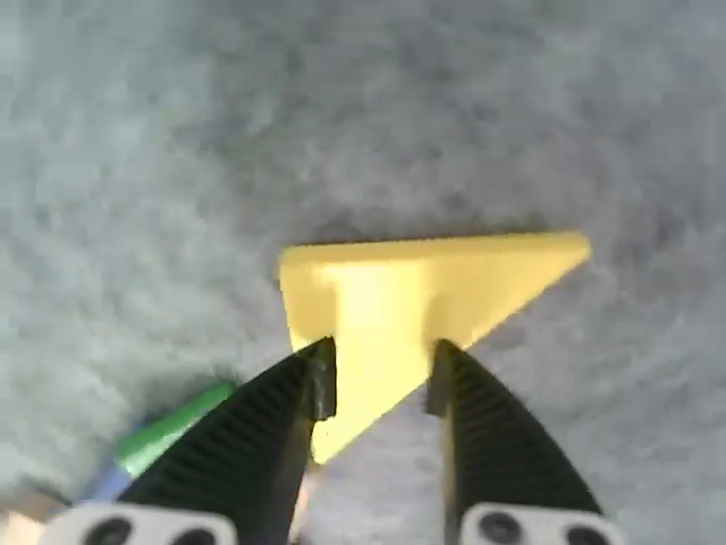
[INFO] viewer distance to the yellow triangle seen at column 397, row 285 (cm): 12.0
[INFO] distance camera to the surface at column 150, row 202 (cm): 11.8
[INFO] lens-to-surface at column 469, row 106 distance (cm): 10.8
